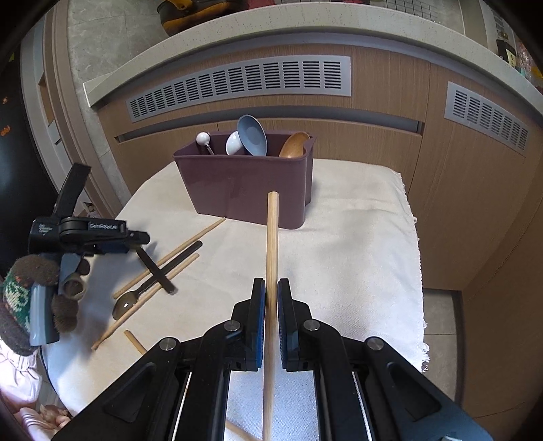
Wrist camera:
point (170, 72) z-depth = 34cm.
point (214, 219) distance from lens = 31cm.
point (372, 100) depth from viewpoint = 29cm.
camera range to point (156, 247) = 29cm.
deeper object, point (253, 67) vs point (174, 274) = Point (253, 67).
